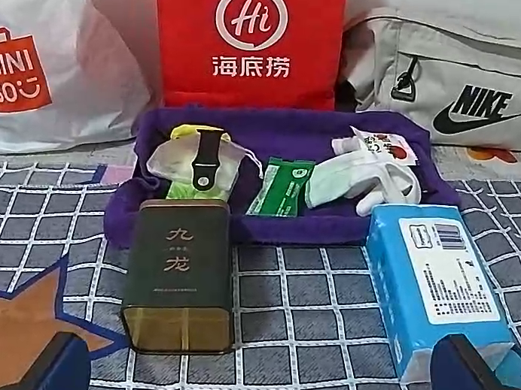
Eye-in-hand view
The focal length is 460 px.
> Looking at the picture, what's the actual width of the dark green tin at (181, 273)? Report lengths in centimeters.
8 centimeters
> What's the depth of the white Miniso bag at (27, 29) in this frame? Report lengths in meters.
0.41 meters
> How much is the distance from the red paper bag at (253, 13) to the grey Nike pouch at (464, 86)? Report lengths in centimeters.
29 centimeters
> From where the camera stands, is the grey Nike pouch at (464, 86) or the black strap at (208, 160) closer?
the black strap
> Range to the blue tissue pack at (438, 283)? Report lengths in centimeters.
34 centimeters
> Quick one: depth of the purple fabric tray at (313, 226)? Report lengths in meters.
0.43 meters
